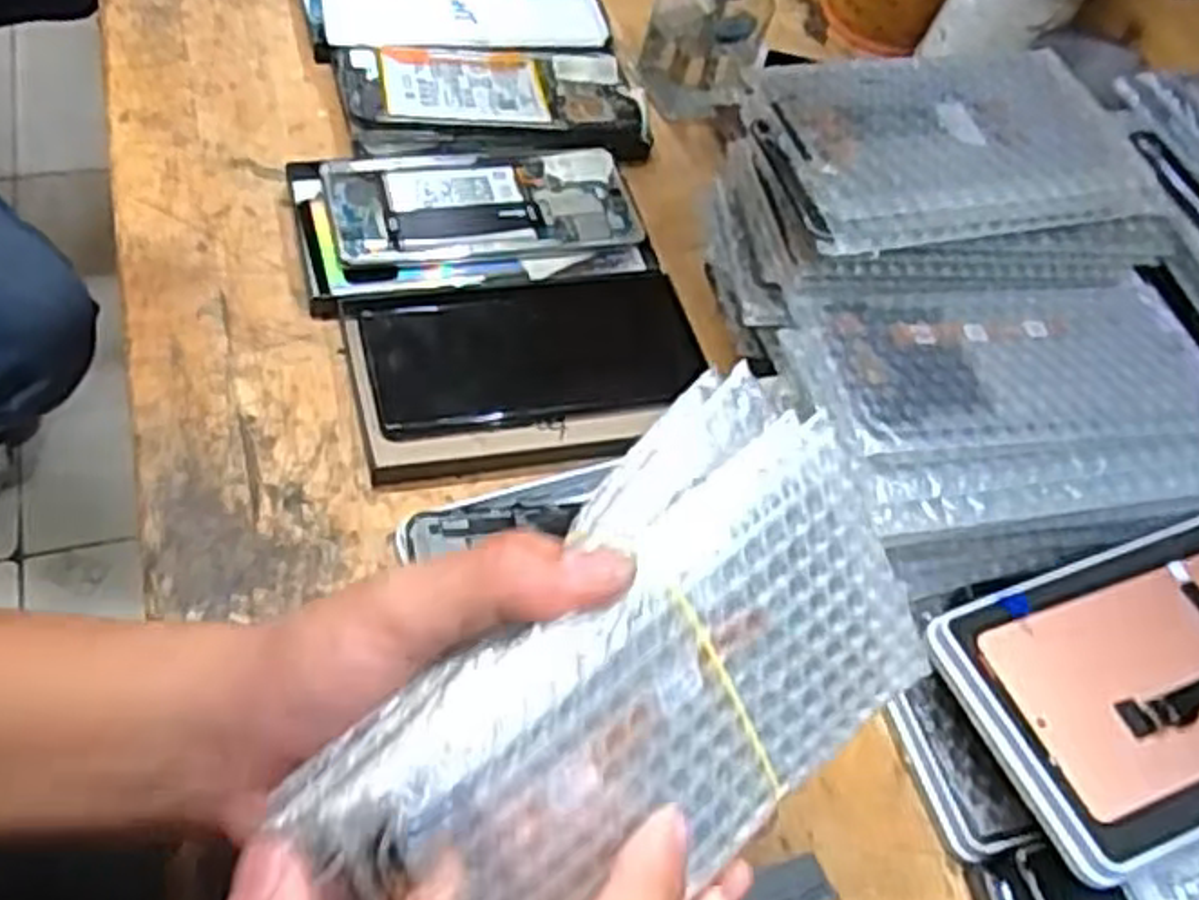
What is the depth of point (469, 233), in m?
0.57
